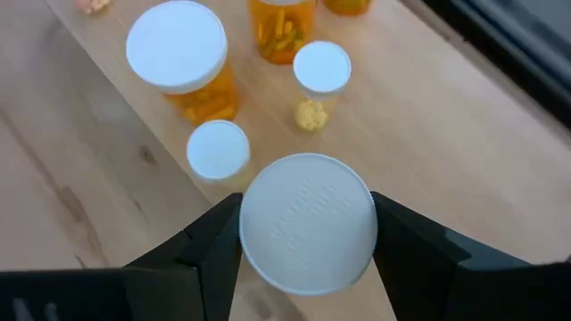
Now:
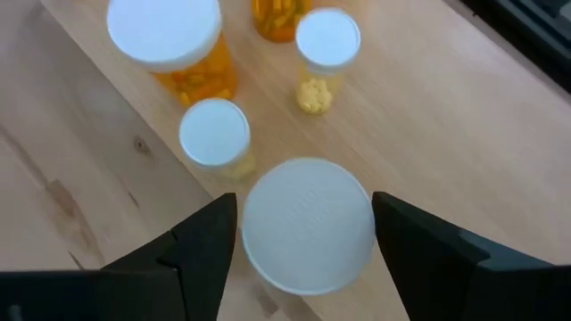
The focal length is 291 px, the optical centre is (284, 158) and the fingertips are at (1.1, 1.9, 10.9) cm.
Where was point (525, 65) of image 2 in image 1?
[510, 87]
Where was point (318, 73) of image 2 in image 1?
[313, 98]
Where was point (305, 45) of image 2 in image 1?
[301, 73]
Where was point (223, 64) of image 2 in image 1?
[227, 85]
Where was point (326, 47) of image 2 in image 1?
[320, 75]
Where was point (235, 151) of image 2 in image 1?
[236, 167]
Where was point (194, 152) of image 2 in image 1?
[199, 168]
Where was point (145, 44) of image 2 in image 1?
[159, 70]
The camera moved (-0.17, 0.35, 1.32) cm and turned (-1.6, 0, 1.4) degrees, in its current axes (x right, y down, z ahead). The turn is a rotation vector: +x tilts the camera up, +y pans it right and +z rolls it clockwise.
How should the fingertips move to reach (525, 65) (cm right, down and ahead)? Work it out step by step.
In image 1: (510, 87)
Lens distortion: small, but the parallax is too slight for a reliable depth
Estimated depth ≈ 23.1 cm
Right of the camera ≈ 19.5 cm
Down from the camera ≈ -7.5 cm
Offset = (right, down, depth) − fingertips = (19.5, -7.5, 23.1) − (1.1, 1.9, 10.9) = (18.4, -9.4, 12.2) cm
Is that point where the fingertips would close? no
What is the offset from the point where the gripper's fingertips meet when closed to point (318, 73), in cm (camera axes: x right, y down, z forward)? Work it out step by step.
In image 1: (313, 98)
Lens distortion: small
With the camera's turn undone = (313, 98) rotated by (1.6, 0, -1.4) degrees = (312, 89)
Parallax in y = 89 − 73 = 16 px
Pixels from centre = 89 − 158 = -69 px
Depth = (focal length × move down − pixels from centre × move ahead) / parallax = (291 × 0.35 − (-69) × 1.32) / 16 = (101.85 − (-91.08)) / 16 = 192.93 / 16 = 12.1 cm
Right of the camera = (x − centre x) × depth / focal length = (318 − 284) × 12.1 / 291 = 1.4 cm
Down from the camera = (y − centre y) × depth / focal length = (73 − 158) × 12.1 / 291 = -3.5 cm
Offset = (right, down, depth) − fingertips = (1.4, -3.5, 12.1) − (1.1, 1.9, 10.9) = (0.3, -5.4, 1.2) cm
Is that point where the fingertips would close? no
